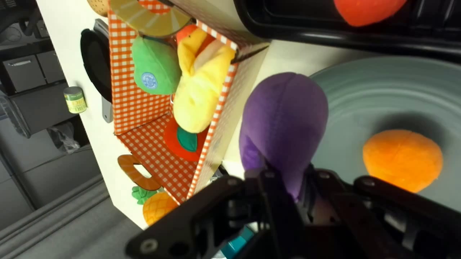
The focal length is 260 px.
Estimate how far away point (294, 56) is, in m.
0.281
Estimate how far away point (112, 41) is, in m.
0.317
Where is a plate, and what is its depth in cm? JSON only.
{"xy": [391, 92], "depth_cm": 21.3}
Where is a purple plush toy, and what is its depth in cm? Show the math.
Pixel: (285, 112)
Edges: (243, 114), (317, 144)
Span in pixels = √((317 - 243)² + (144 - 114)²) = 80 px
Physical span ≈ 4.7 cm
Distance = focal length · physical span / span in pixels = 260 · 4.7 / 80 = 15.3 cm
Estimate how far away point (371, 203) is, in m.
0.114
